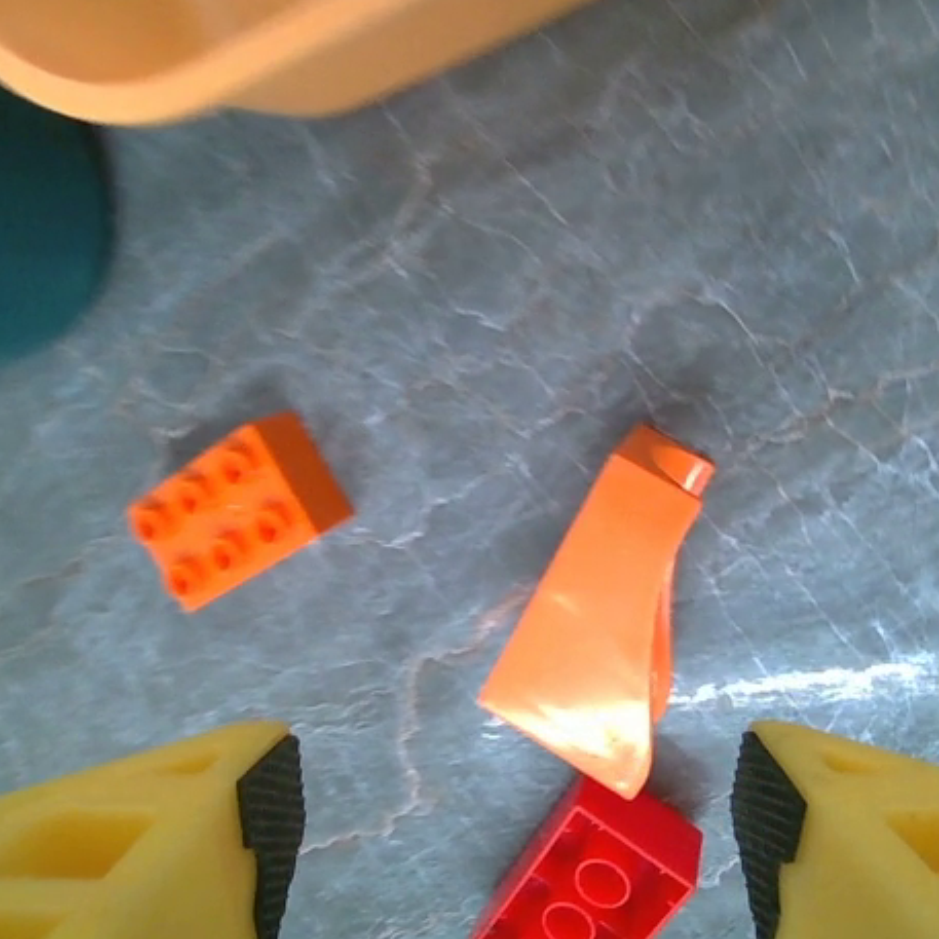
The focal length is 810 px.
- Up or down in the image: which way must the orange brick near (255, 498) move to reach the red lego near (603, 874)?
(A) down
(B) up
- A
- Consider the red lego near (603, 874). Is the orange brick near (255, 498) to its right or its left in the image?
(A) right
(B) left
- B
